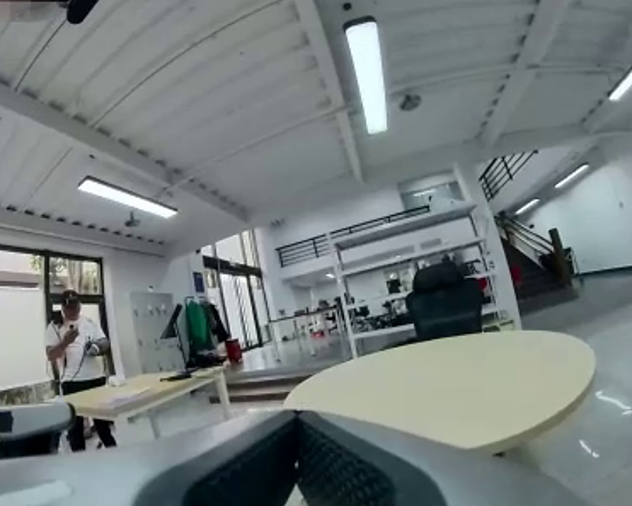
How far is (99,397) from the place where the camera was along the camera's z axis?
41.32 inches

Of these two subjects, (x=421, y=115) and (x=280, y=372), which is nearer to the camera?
(x=421, y=115)

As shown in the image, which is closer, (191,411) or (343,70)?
(343,70)

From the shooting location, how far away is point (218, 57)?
1.52 metres

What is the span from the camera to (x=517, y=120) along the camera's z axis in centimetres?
281.9

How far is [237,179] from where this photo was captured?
312.8cm

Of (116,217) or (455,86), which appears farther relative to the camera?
(116,217)

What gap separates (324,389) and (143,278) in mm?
4213

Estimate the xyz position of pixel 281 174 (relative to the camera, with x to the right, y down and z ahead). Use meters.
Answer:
(-0.439, -1.036, 3.299)

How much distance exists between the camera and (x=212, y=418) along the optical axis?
2.45 m

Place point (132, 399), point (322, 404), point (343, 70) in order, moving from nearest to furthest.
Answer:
point (322, 404) → point (132, 399) → point (343, 70)

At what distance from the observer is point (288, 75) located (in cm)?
185.9

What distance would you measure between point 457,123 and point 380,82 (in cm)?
182.2

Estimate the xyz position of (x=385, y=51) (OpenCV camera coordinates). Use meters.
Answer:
(0.542, -1.558, 1.705)

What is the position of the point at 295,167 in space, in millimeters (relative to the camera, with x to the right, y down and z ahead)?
(-256, -1100, 3232)

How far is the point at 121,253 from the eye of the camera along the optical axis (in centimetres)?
350.5

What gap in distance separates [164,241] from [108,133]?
2.79 metres

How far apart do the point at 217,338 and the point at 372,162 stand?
168.07 inches

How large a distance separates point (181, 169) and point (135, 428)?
312.5cm

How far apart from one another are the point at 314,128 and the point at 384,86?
3.325ft

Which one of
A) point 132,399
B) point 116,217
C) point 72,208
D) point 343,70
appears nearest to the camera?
point 132,399

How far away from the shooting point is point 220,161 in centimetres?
258.9

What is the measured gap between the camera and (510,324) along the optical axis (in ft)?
8.00
